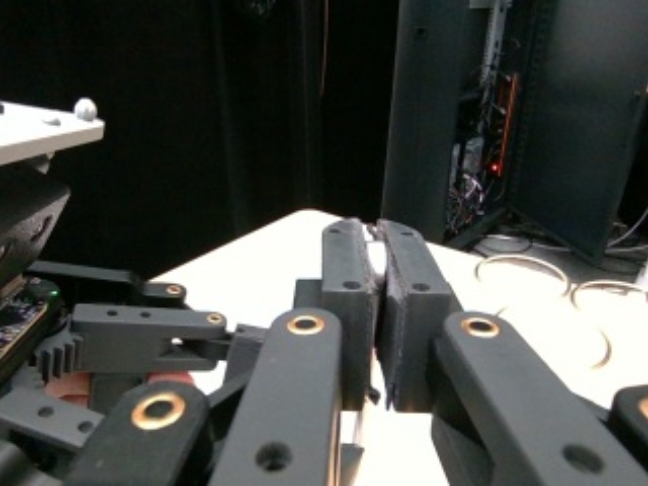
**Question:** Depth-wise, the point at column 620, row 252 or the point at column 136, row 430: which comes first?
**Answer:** The point at column 136, row 430.

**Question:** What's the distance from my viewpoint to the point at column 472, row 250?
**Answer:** Approx. 1.87 m.

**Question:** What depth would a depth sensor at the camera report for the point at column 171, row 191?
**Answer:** Approx. 1.40 m.

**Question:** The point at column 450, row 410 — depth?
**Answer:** Approx. 0.07 m.

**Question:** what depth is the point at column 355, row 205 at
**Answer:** Approx. 1.58 m.

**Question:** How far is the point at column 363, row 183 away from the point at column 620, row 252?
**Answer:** Approx. 1.09 m.

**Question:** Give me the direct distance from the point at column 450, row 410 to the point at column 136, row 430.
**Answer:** Approx. 0.05 m.

